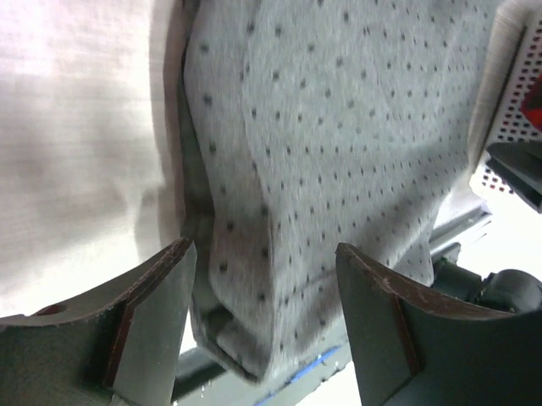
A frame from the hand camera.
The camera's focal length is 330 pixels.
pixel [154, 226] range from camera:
17.7 centimeters
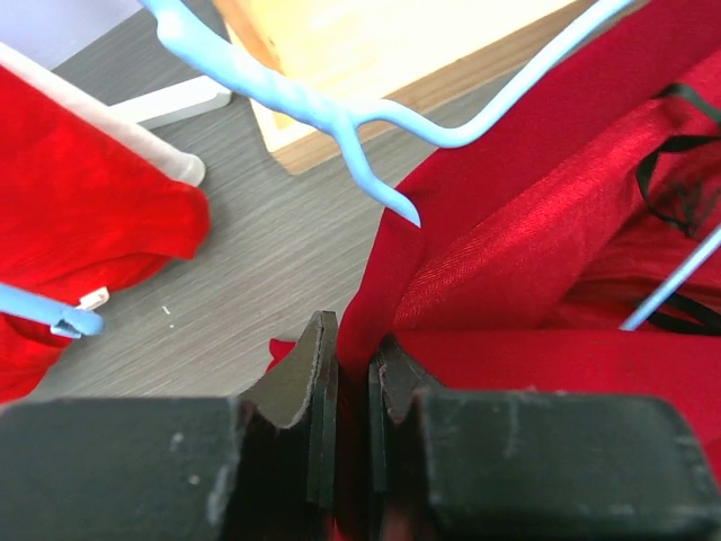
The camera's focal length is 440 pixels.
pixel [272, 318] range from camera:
39.7 centimeters
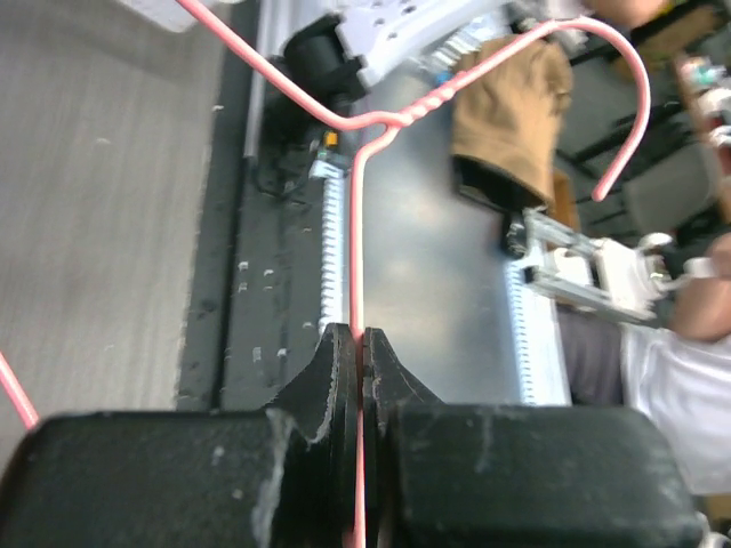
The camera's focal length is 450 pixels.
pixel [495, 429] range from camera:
3.3 centimeters
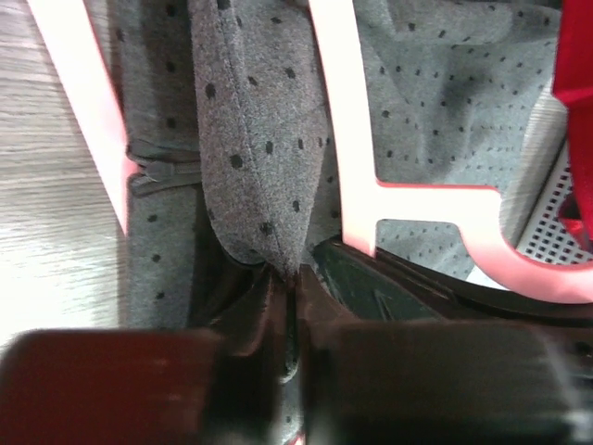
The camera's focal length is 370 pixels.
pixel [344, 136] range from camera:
15.8 centimeters
